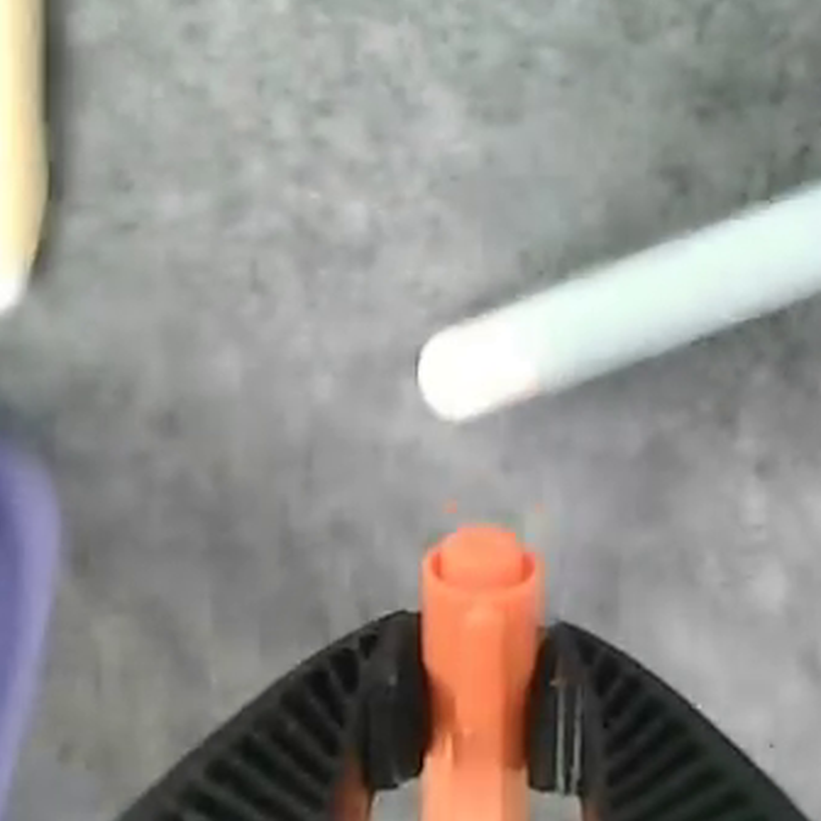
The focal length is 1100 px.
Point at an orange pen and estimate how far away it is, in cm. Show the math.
Position in the image: (477, 572)
Edges: (423, 791), (525, 795)
Size in pixels = sqrt((525 - 423)^2 + (795 - 791)^2) = 102 px
Real size: about 1.1 cm
Depth = focal length * real size / size in pixels = 1100 * 1.1 / 102 = 11.9 cm
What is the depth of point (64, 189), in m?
0.146
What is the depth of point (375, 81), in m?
0.141
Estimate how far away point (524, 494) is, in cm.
16.2
